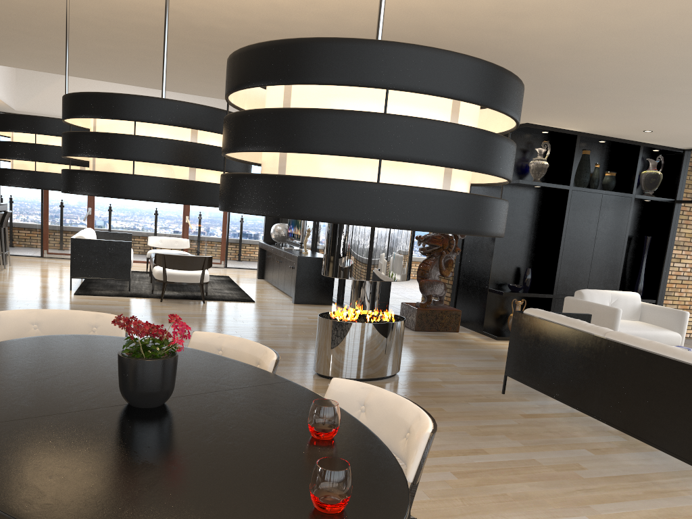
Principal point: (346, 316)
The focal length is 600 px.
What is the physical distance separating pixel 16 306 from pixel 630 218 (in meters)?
7.93

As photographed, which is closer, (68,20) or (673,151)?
(68,20)

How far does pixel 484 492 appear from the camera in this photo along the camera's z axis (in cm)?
328

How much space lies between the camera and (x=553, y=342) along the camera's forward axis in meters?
4.66

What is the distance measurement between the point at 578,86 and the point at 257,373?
14.5 feet

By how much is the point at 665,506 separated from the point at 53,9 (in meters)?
5.33

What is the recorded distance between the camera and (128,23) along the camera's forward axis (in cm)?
465

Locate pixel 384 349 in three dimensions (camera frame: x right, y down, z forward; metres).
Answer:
(0.34, 0.29, 5.27)

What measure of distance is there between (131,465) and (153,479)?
10 centimetres

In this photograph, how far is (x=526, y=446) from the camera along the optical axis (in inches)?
159

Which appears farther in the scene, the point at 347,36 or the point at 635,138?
the point at 635,138

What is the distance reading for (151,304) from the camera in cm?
800

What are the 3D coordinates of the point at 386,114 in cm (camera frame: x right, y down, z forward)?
(6, -29, 85)

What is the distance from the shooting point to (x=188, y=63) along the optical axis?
5.86 m

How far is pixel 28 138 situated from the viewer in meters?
2.24

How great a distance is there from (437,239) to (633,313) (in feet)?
8.30

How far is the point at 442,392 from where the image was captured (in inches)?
203

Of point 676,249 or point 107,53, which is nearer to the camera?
point 107,53

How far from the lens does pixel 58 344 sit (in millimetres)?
2549

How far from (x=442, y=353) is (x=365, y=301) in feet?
5.86

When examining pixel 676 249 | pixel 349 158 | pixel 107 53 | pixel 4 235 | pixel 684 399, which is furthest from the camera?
pixel 4 235

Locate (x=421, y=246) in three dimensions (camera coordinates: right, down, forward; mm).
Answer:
(1072, -1001, 8491)

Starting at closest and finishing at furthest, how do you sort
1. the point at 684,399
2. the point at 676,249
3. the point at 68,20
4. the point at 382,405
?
the point at 382,405 → the point at 68,20 → the point at 684,399 → the point at 676,249
